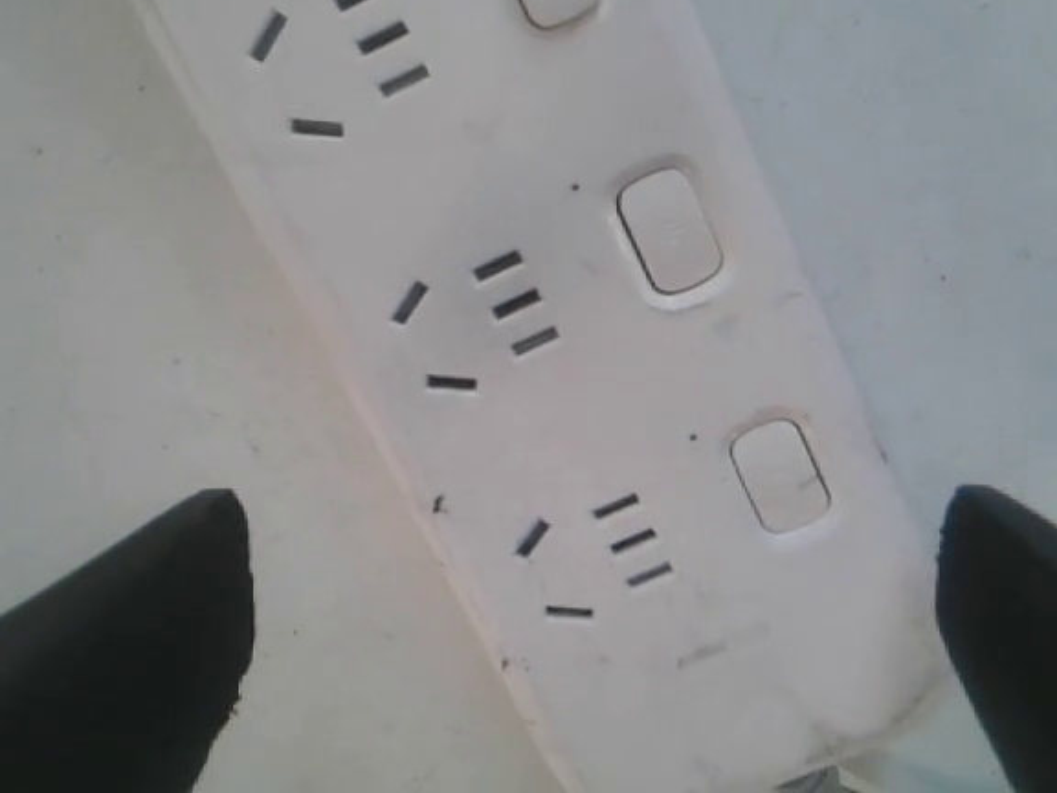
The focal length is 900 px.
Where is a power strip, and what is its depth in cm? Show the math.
Location: (498, 188)
Endpoints: (356, 398), (760, 176)
Apparent size = √((760 − 356)² + (398 − 176)²) = 461 px
Physical size ≈ 7.0 cm
Depth = focal length × physical size / apparent size = 900 × 7.0 / 461 = 13.7 cm
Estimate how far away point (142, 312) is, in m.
0.166
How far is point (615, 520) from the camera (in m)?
0.141
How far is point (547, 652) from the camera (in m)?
0.146
